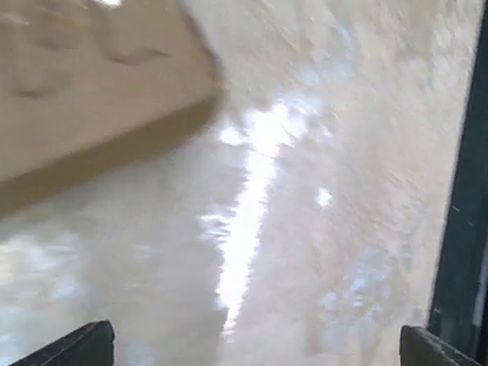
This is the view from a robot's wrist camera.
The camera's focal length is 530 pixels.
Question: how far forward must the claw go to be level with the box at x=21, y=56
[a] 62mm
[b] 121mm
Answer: a

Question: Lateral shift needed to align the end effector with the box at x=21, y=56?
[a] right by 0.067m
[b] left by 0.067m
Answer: b

